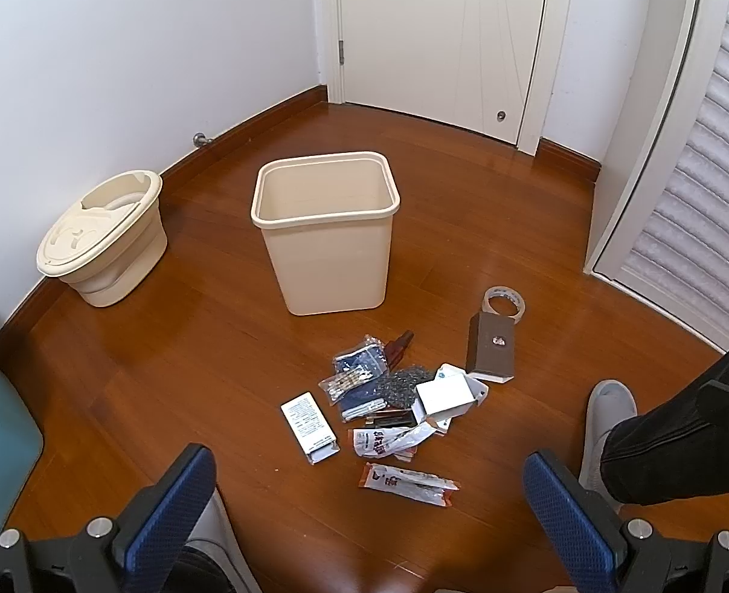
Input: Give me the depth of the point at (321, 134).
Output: 142.7 cm.
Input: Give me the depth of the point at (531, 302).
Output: 83.3 cm.
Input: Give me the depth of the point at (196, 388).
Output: 67.8 cm.
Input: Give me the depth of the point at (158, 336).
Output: 76.5 cm.
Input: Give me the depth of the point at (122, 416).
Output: 63.0 cm.
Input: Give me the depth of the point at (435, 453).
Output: 59.9 cm.
